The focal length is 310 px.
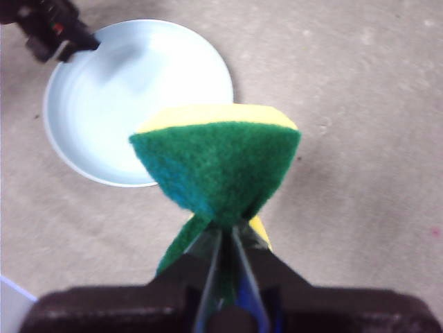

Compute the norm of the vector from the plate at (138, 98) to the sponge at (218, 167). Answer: 0.274 m.
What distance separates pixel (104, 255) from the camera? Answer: 0.318 m.
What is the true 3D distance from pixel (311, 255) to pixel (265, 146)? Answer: 0.229 m.
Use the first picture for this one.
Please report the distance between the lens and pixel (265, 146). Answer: 0.126 m.
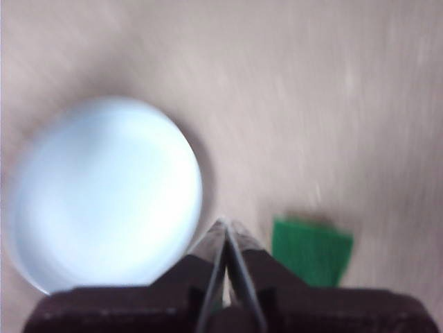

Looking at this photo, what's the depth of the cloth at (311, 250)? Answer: 0.257 m.
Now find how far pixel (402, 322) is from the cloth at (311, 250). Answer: 0.211 m.
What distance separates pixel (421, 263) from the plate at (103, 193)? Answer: 0.313 m.
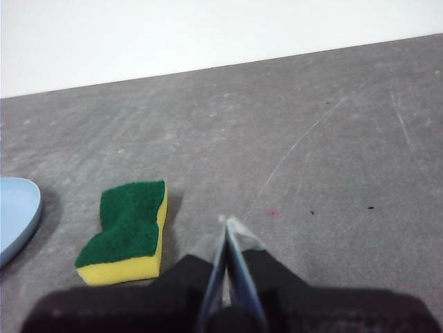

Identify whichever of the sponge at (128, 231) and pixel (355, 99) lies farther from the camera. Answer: Pixel (355, 99).
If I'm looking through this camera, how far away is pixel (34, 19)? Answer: 0.733 m.
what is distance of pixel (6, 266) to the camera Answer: 0.311 m.
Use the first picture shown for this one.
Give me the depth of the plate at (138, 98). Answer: 0.363 m.
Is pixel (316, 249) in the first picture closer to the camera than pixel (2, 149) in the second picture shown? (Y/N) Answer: Y.
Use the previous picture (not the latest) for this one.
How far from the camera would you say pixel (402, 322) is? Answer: 0.054 m.
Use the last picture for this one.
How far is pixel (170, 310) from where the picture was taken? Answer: 0.053 m.
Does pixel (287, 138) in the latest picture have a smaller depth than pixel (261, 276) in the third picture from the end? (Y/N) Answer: N.
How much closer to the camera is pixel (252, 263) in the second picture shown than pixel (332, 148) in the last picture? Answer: 0.292 m.
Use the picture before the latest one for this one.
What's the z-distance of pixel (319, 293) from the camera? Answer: 0.057 m.
